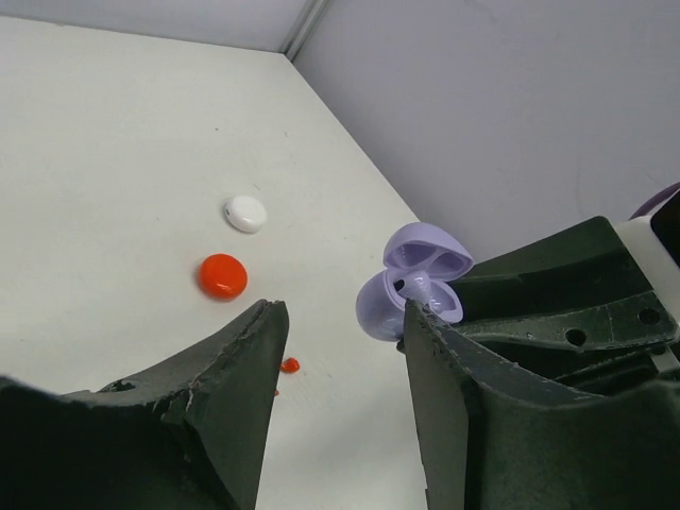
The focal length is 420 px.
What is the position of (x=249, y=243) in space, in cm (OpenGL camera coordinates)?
(-10.5, 1.8, -48.0)

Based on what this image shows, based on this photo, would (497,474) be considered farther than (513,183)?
No

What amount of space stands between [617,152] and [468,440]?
661mm

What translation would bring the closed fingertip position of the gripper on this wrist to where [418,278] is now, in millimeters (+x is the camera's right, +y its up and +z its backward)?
(31, 10, -16)

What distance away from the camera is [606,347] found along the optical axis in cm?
18.1

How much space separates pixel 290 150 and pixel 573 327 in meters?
0.523

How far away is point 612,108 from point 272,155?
18.99 inches

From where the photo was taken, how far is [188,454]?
6.6 centimetres

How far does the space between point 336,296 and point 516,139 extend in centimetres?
39.5

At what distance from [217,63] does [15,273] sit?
46.7 centimetres

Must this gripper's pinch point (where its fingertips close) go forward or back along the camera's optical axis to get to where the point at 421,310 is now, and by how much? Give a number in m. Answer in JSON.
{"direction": "back", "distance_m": 0.019}

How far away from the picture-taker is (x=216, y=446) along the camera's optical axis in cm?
7.9

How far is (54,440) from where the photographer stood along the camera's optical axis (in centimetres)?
4.1

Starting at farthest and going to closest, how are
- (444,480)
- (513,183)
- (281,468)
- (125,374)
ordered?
(513,183) > (281,468) > (125,374) > (444,480)

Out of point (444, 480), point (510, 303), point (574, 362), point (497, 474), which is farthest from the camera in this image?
point (510, 303)

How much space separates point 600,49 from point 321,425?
1.990ft

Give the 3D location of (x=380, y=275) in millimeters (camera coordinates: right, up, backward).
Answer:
(16, -7, -165)

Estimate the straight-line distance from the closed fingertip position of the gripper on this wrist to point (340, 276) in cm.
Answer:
39.0

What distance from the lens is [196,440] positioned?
6.8 cm

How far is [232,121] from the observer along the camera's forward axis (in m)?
0.593

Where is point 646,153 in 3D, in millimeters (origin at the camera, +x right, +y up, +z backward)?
(421, 145, -566)

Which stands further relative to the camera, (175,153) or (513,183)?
(513,183)

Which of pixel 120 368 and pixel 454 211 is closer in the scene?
pixel 120 368

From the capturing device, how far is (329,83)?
81.7cm

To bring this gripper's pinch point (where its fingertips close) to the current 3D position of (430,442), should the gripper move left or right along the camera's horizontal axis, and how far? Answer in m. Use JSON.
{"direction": "right", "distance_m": 0.022}

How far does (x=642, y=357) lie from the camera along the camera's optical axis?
189 millimetres

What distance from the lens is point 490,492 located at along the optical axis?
0.066 metres
